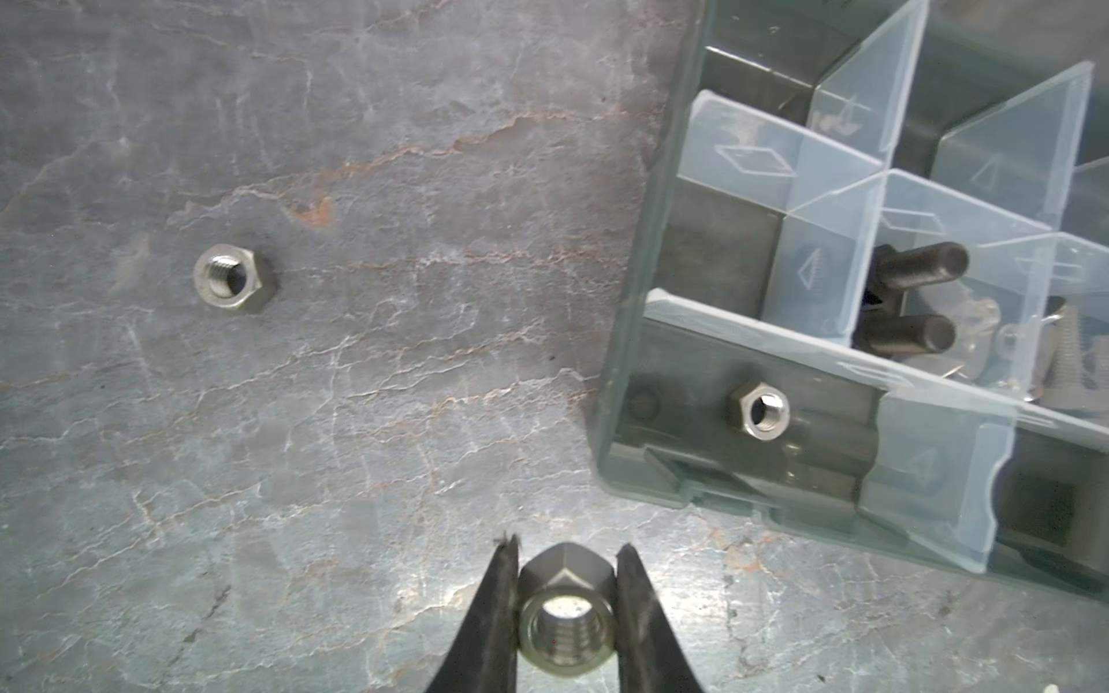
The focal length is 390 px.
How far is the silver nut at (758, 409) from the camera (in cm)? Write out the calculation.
Physical size ~ 2.3 cm
Edges: (747, 433), (770, 386)
Size in pixels = sqrt((770 - 747)**2 + (433 - 386)**2) = 52 px
Depth = focal length * physical size / size in pixels = 390 * 2.3 / 52 = 17.2 cm
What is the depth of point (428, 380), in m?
0.177
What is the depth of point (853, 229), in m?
0.144
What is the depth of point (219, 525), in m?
0.168
